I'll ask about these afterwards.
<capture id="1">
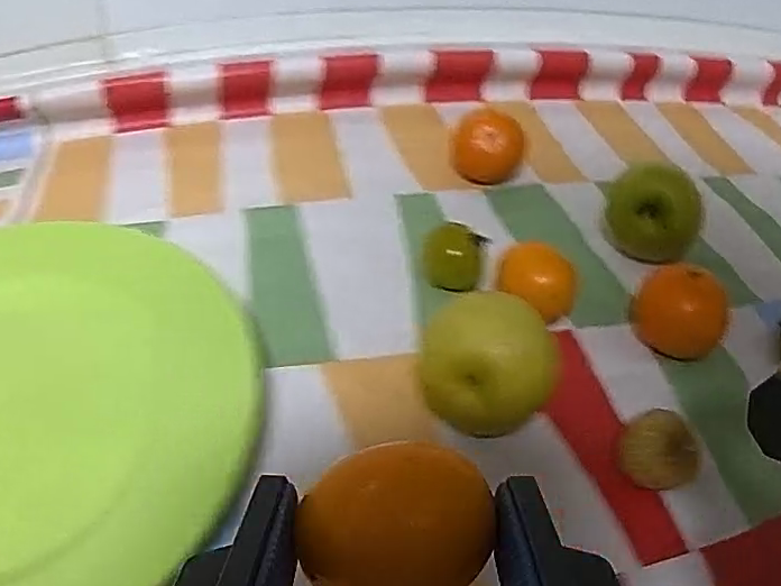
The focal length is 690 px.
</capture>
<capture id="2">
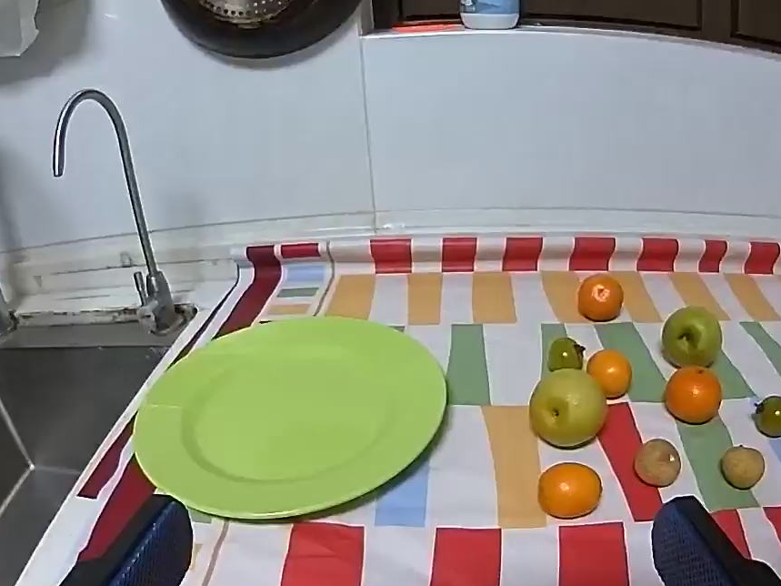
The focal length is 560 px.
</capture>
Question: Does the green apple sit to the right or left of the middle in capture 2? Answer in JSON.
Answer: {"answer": "right"}

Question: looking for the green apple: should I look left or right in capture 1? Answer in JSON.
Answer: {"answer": "right"}

